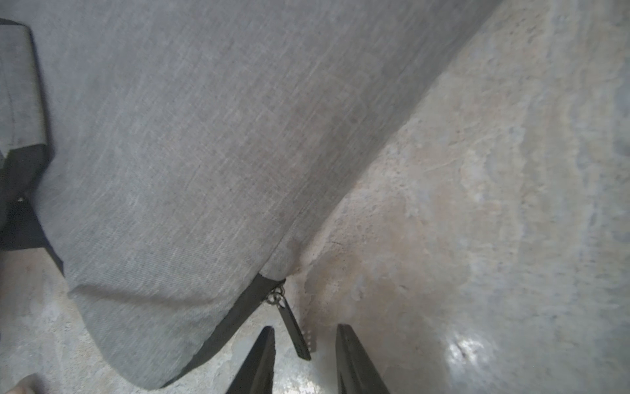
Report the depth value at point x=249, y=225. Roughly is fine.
9 centimeters or so.
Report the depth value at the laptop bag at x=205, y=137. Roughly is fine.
9 centimeters or so.
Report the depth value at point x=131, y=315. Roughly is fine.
10 centimeters or so.
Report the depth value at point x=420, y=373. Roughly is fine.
9 centimeters or so.
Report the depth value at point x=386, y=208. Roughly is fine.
10 centimeters or so.
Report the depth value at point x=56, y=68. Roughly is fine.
12 centimeters or so.
